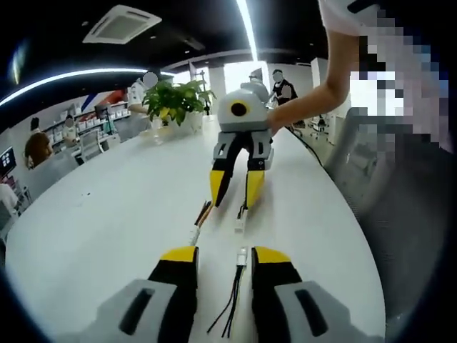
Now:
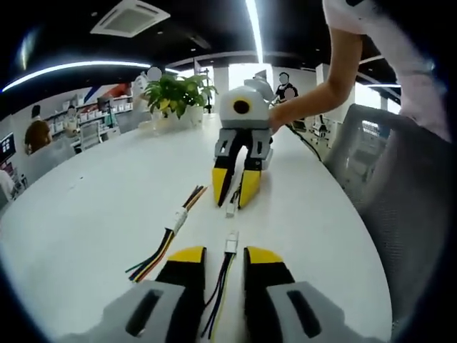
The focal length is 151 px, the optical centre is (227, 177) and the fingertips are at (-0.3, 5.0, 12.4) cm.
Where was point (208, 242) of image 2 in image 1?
[218, 255]
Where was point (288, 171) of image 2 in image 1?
[289, 175]
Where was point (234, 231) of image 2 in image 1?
[245, 246]
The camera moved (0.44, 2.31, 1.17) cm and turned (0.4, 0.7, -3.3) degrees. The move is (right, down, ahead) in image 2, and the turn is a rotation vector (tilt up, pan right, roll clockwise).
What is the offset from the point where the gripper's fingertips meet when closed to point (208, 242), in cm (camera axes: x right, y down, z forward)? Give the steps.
In image 1: (218, 255)
Lens distortion: too large to triangulate
Estimated depth ~ 13.5 cm
Right of the camera ~ -1.9 cm
Down from the camera ~ 6.2 cm
Offset = (right, down, depth) - fingertips = (-1.9, 6.2, 13.5) - (-0.3, 5.0, 12.4) = (-1.6, 1.2, 1.1) cm
Would the fingertips close on that exact spot? maybe
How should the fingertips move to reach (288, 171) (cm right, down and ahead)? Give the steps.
In image 1: (289, 175)
Lens distortion: small
Corrected for the turn = (289, 175) rotated by (-0.4, -0.7, 3.3) degrees = (287, 180)
Parallax in y = 180 - 171 = 9 px, too small to triangulate
Estimated depth ~ 26.9 cm
Right of the camera ~ 11.4 cm
Down from the camera ~ -1.2 cm
Offset = (right, down, depth) - fingertips = (11.4, -1.2, 26.9) - (-0.3, 5.0, 12.4) = (11.7, -6.2, 14.5) cm
Would the fingertips close on that exact spot? no
